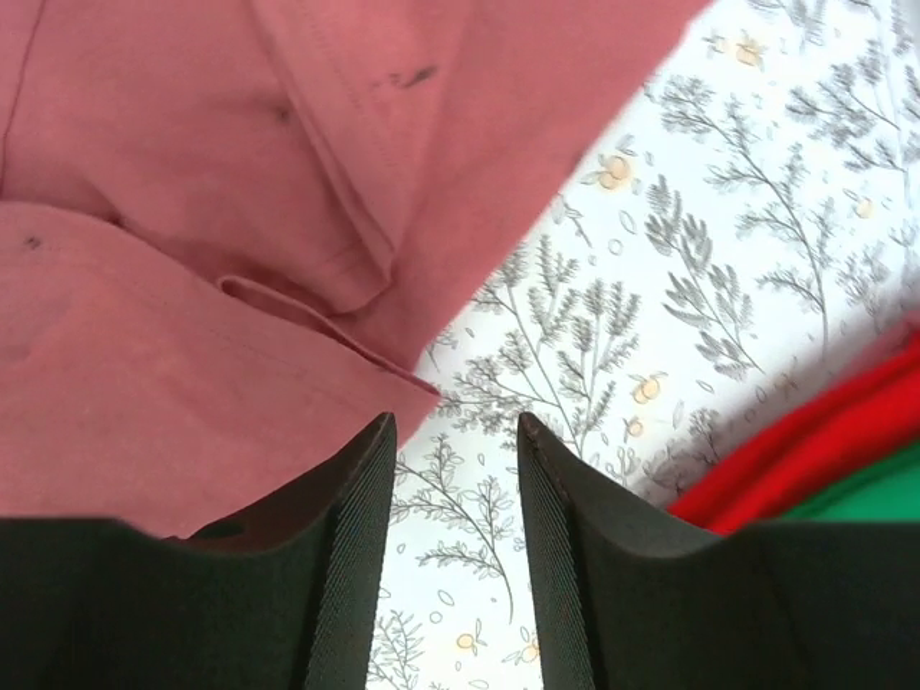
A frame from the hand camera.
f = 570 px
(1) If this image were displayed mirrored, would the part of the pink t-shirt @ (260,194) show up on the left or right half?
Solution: right
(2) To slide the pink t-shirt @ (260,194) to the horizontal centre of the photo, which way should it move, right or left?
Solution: right
